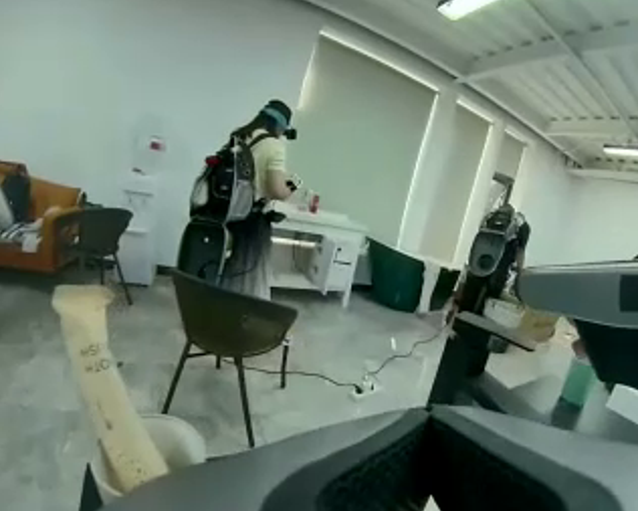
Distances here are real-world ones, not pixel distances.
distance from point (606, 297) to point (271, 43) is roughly 321 cm
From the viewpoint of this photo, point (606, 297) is 11 cm away.
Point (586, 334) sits 14 cm from the camera.
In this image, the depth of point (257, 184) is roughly 166 cm.
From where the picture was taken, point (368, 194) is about 338 cm away.
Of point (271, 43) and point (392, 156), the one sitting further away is point (392, 156).
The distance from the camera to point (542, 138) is 368 cm.
